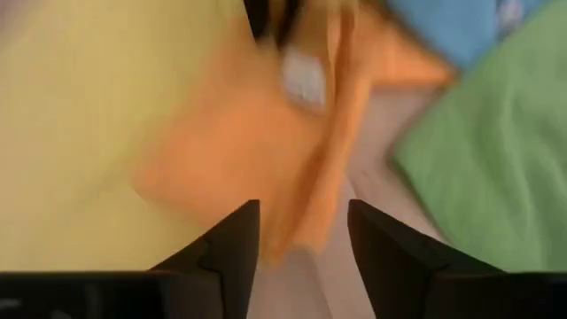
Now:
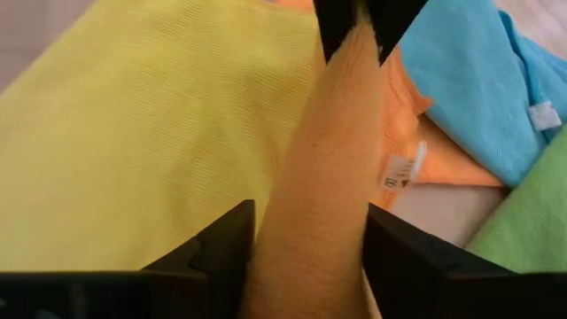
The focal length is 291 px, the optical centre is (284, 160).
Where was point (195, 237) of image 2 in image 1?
on the gripper
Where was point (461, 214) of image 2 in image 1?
[416, 93]
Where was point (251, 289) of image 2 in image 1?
moved
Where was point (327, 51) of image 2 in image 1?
moved
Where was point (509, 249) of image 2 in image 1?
[452, 118]
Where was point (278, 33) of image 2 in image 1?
out of view
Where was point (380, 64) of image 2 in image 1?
moved
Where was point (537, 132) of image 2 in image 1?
[499, 25]
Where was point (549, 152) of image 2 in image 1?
[503, 41]
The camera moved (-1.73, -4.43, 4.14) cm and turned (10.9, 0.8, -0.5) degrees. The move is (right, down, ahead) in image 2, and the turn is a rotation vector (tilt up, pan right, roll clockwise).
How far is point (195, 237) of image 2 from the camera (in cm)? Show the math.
Same point in image 1: it moves with the camera, so can't triangulate
Depth ≈ 7.3 cm
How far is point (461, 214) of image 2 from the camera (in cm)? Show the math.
Same point in image 1: (416, 93)
Lens distortion: small
With the camera's turn undone = (416, 93) rotated by (-10.9, -0.8, 0.5) degrees = (408, 151)
Shift in y = 151 - 214 = -63 px
Pixels from centre = 151 - 160 = -9 px
Depth = (focal length · move down - pixels from centre · move ahead) / shift = (291 · (-4.43) - (-9) · 4.14) / (-63) = (-1289.13 - (-37.26)) / (-63) = -1251.87 / (-63) = 19.9 cm
